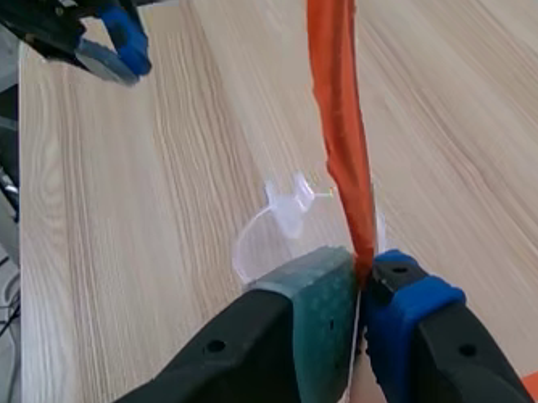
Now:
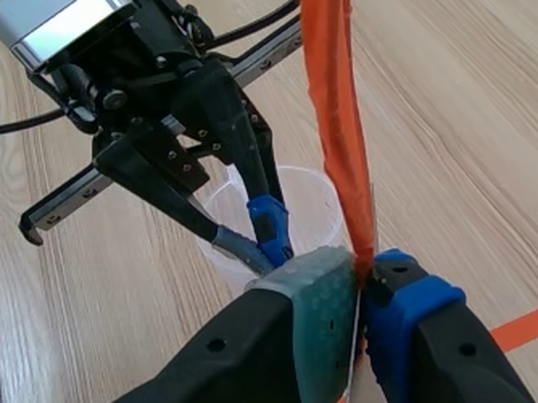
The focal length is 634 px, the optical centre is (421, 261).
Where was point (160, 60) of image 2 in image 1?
moved
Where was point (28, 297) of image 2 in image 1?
[56, 315]
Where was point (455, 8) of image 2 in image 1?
[498, 47]
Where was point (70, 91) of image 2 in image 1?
moved
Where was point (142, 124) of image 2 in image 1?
moved
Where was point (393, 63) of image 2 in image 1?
[436, 98]
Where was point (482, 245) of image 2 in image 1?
[523, 286]
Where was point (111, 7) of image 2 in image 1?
moved
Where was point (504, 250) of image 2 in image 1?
out of view
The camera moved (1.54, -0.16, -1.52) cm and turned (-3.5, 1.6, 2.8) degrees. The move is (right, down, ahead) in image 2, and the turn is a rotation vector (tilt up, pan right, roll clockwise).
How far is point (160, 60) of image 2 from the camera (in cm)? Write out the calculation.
In image 1: it moved, so can't triangulate
Depth by eye ≈ 27.9 cm
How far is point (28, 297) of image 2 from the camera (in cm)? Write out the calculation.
In image 1: (56, 315)
Lens distortion: too large to triangulate
Depth by eye ≈ 47.5 cm
